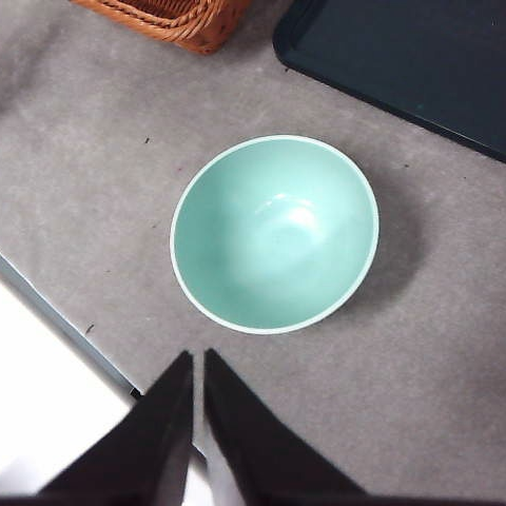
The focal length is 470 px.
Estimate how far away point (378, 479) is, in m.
0.264
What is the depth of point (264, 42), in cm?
37.5
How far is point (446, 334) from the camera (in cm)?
27.2
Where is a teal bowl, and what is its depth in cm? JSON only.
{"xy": [274, 235], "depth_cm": 31.8}
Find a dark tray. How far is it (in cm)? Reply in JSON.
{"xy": [420, 63], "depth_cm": 32.0}
